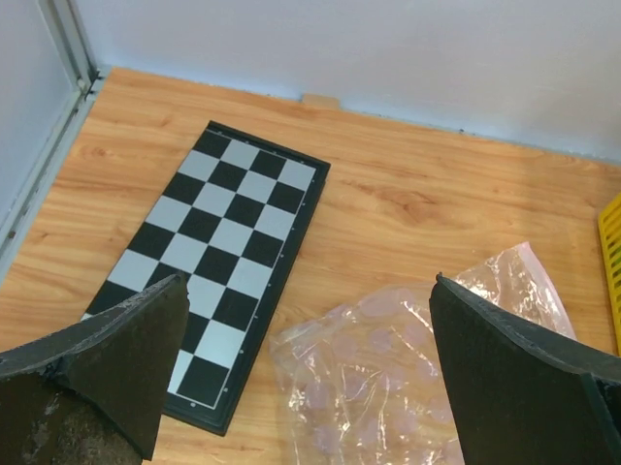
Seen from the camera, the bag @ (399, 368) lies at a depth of 42.8 cm.
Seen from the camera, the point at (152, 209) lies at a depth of 44.0 cm.
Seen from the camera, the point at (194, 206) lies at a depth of 45.0 cm.
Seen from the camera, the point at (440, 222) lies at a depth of 54.0 cm.
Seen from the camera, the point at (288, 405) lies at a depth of 39.8 cm.
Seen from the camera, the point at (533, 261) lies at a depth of 46.0 cm.
